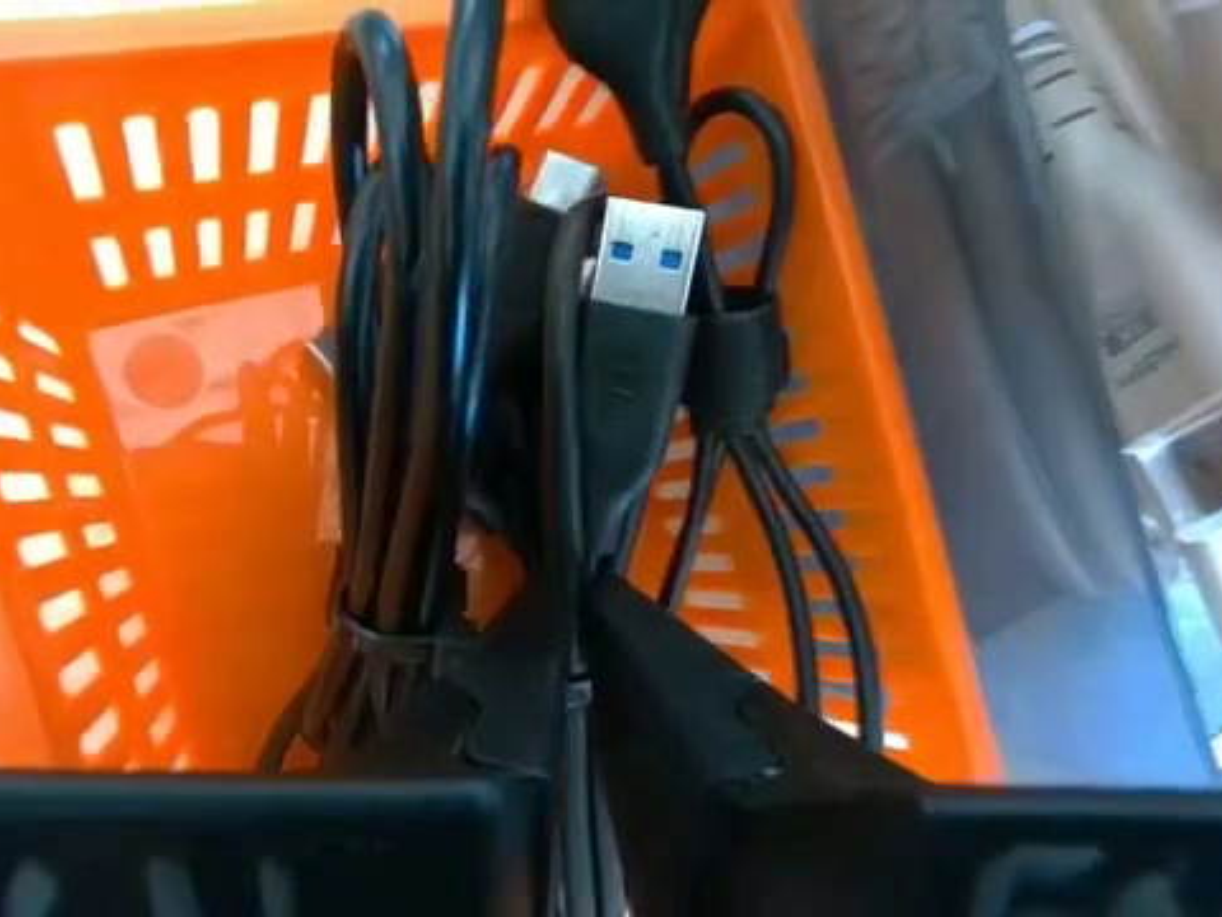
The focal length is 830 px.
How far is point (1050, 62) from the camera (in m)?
0.087
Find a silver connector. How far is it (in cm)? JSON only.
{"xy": [653, 230], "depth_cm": 10.2}
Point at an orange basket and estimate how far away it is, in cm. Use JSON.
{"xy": [70, 182], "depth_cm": 9.9}
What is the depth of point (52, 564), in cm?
9.2
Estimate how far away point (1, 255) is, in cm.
9.7
